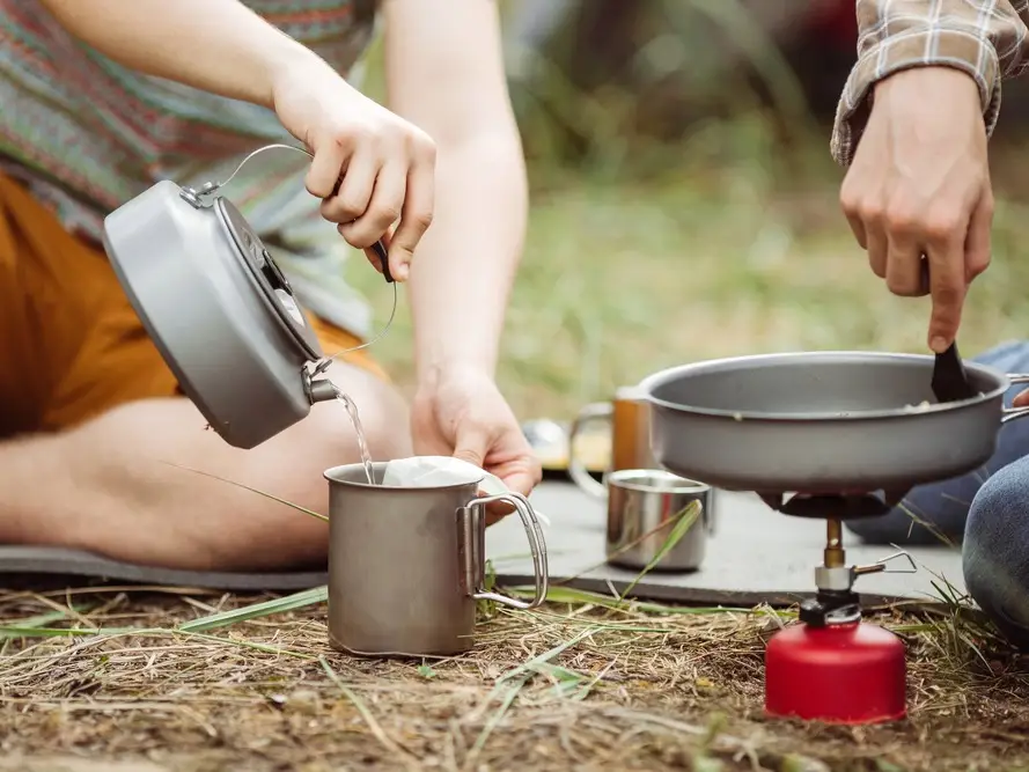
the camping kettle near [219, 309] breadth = 17 cm.
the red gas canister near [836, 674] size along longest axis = 8 cm.
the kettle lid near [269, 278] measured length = 12 cm.
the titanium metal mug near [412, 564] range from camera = 136 cm.
